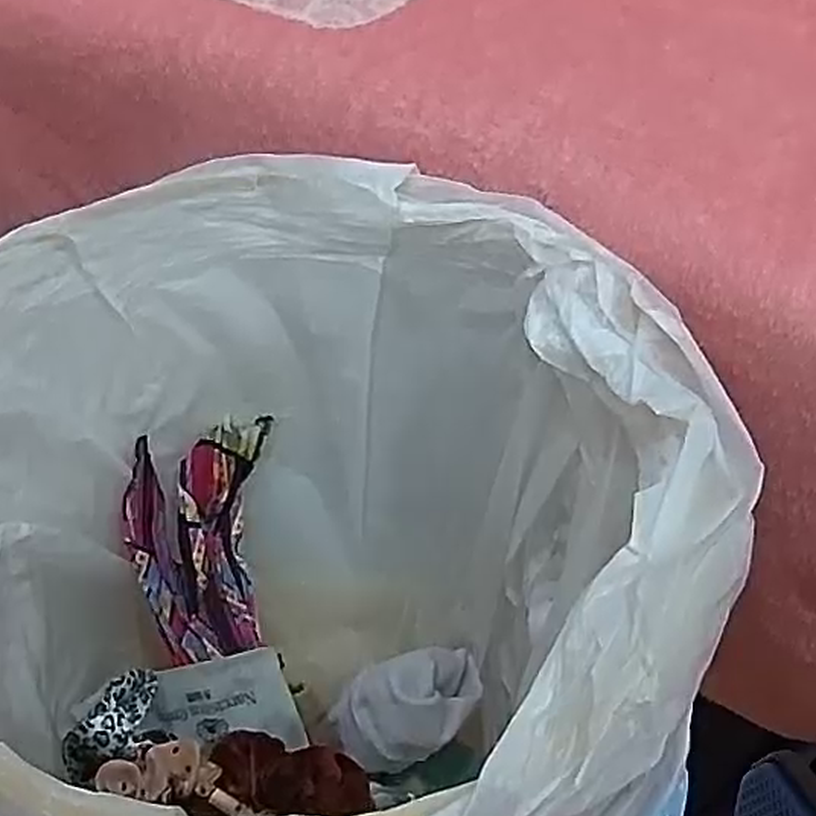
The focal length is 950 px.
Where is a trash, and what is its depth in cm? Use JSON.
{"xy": [408, 707], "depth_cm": 38.0}
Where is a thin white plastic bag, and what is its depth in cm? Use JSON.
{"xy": [509, 459], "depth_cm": 34.2}
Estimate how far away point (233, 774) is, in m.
0.356
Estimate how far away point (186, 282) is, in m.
0.343
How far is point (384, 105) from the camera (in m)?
0.330
